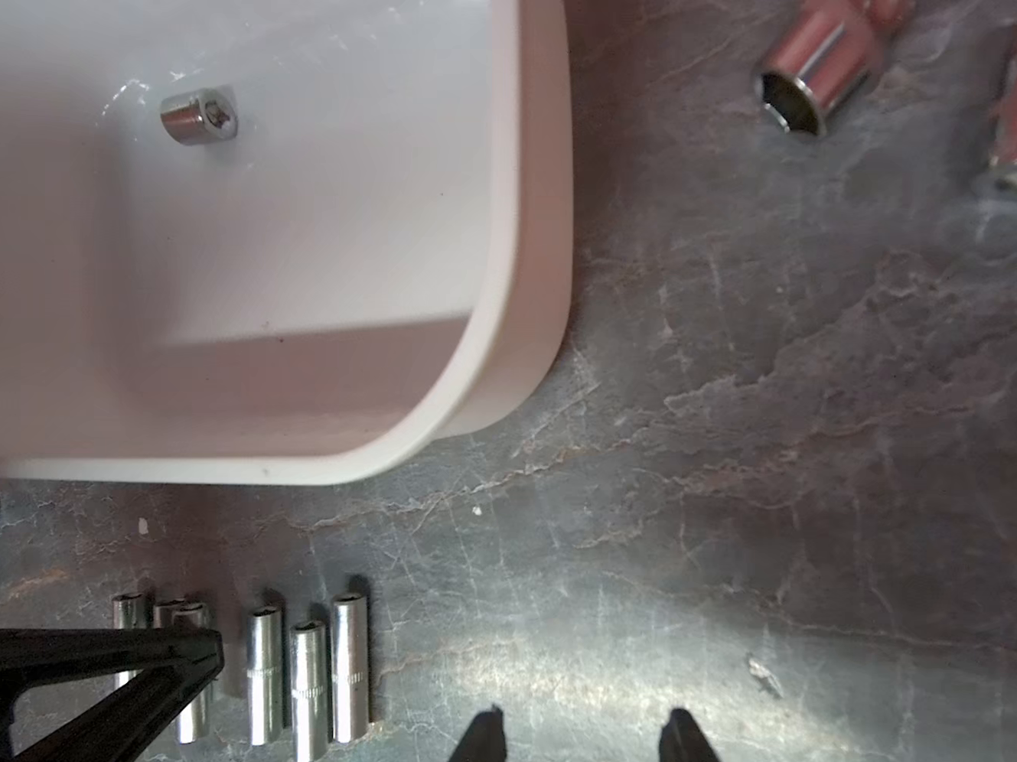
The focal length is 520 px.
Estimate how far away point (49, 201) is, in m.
0.211
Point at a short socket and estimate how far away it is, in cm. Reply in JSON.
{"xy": [311, 636], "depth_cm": 18.9}
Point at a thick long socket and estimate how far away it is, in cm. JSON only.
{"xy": [351, 607], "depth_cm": 18.2}
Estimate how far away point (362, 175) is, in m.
0.180
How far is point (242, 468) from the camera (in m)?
0.116
